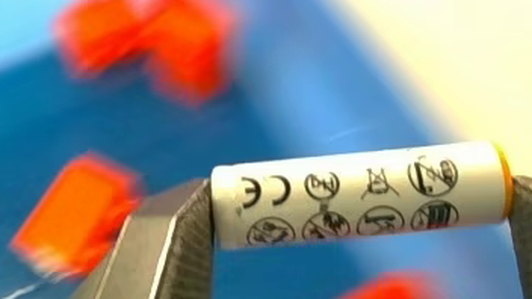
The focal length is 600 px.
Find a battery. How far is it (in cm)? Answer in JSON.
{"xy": [454, 184], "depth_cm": 9.5}
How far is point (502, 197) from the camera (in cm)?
9.5
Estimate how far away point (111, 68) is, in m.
0.211
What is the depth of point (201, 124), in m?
0.203
